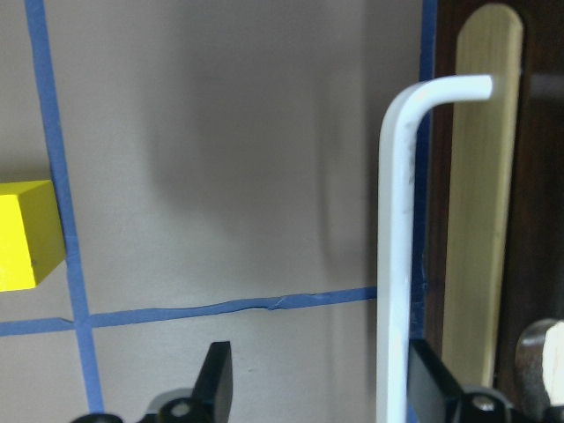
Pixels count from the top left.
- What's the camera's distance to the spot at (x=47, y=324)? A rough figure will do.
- 27cm
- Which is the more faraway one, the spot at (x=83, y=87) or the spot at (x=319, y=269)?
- The spot at (x=319, y=269)
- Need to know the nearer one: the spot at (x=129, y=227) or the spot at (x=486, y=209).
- The spot at (x=486, y=209)
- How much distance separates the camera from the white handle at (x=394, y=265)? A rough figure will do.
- 13cm
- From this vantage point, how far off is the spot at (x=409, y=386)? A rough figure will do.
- 15cm
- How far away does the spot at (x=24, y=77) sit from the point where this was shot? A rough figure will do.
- 24cm
